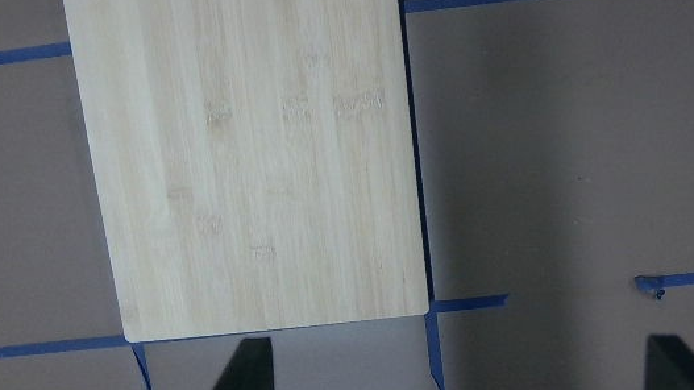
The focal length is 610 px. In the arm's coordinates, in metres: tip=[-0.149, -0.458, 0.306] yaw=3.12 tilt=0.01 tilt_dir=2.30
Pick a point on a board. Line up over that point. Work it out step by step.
Board: pixel (235, 17)
Where the gripper would land: (423, 159)
Error right in the picture ~ -0.136 m
Error up in the picture ~ 0.110 m
Picture right, in the arm's axes = (cos(yaw), sin(yaw)) = (cos(3.12), sin(3.12)) = (-1.000, 0.022)
Picture up, in the arm's axes = (-sin(yaw), cos(yaw)) = (-0.022, -1.000)
Move = error right * picture right + error up * picture up = -0.136 * (-1.000, 0.022) + 0.110 * (-0.022, -1.000) = (0.134, -0.113) m
New position = tip + move = (-0.149, -0.458) + (0.134, -0.113) = (-0.015, -0.571) m
Length of the move = sqrt(0.134**2 + (-0.113)**2) = 0.175 m
Already lined up (within 0.02 m)? 0.175 >= 0.02, so no
